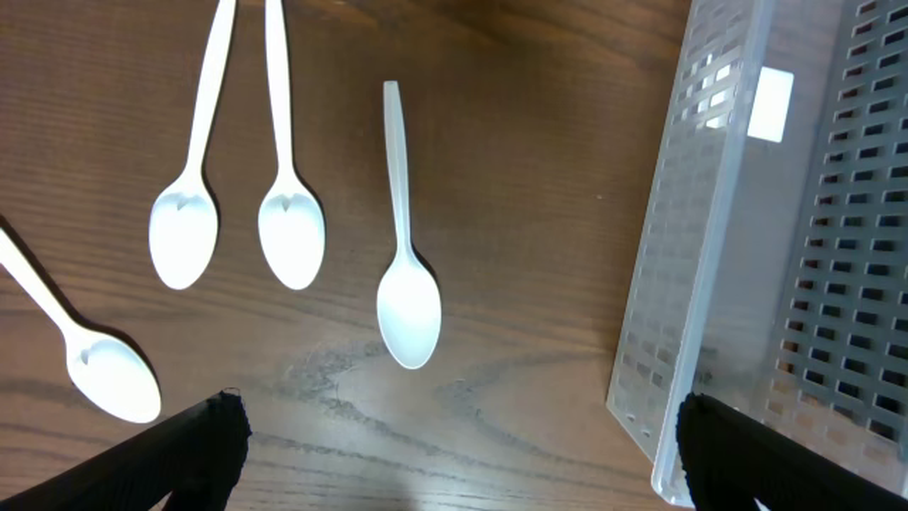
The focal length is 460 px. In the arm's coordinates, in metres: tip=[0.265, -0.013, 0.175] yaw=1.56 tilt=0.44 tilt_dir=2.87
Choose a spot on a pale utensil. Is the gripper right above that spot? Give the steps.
Pale utensil: pixel (407, 304)
Going straight down, the gripper lands at: (420, 301)
Offset right in the picture: about -0.008 m
Offset up in the picture: about -0.002 m
Picture right, in the arm's axes = (cos(yaw), sin(yaw)) = (cos(1.56), sin(1.56)) = (0.011, 1.000)
Picture up, in the arm's axes = (-sin(yaw), cos(yaw)) = (-1.000, 0.011)
Move = offset right * picture right + offset up * picture up = -0.008 * (0.011, 1.000) + (-0.002) * (-1.000, 0.011) = (0.002, -0.008) m
Target = tip + move = (0.265, -0.013) + (0.002, -0.008) = (0.267, -0.021) m
Distance to move = sqrt(0.002^2 + (-0.008)^2) = 0.008 m
Lined up (within 0.02 m)? 0.008 < 0.02, so yes
